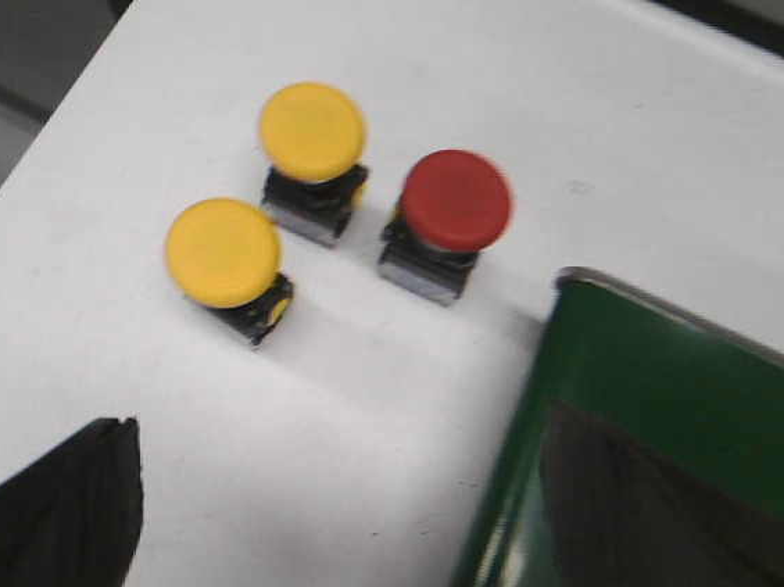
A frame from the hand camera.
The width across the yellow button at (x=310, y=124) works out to 3.6 centimeters.
